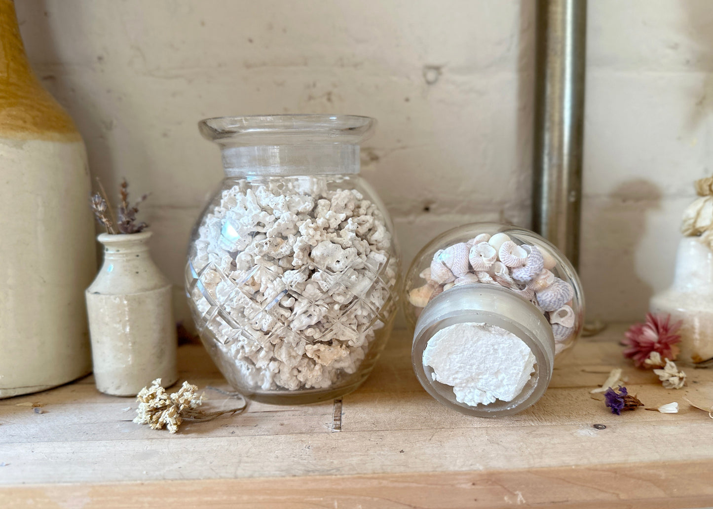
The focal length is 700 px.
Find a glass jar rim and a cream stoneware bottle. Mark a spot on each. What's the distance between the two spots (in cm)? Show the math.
Glass jar rim: at (286, 129), depth ≈ 42.6 cm
Cream stoneware bottle: at (131, 318), depth ≈ 45.6 cm
Difference across the image ≈ 15.7 cm
Depth difference = 45.6 − 42.6 = 3.0 cm
Distance = √(difference across the image² + depth difference²) = √(15.7² + 3.0²) = 16.0 cm
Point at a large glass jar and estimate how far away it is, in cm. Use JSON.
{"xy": [292, 258], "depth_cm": 41.5}
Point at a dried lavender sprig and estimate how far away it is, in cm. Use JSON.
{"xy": [129, 212], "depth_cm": 46.6}
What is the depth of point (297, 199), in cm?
42.2
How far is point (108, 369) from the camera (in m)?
0.461
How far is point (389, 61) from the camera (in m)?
0.553
